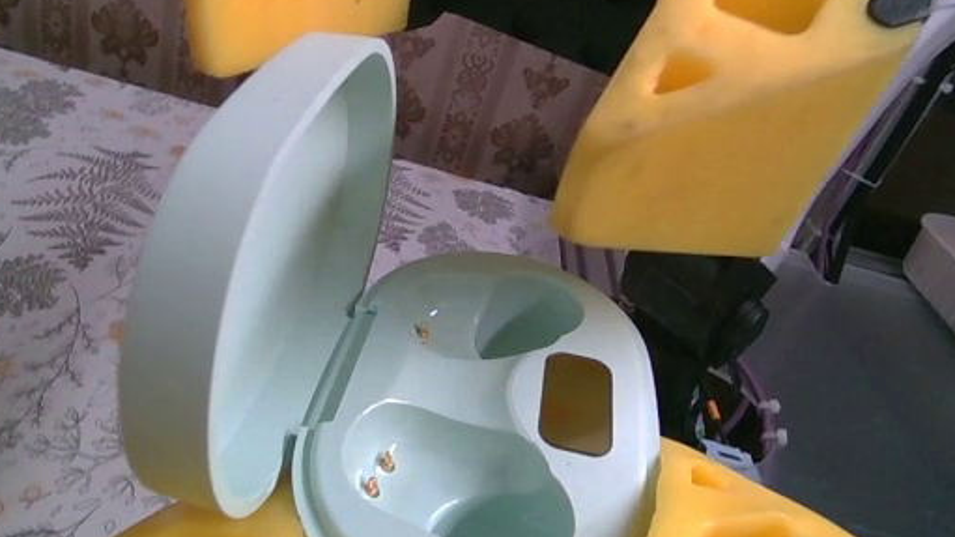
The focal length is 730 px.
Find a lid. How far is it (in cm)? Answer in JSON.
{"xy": [268, 174], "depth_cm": 6.0}
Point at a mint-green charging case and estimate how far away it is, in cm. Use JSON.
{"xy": [458, 412], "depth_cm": 8.1}
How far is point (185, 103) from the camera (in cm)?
69.3
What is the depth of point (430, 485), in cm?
7.9
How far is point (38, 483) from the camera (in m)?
0.35
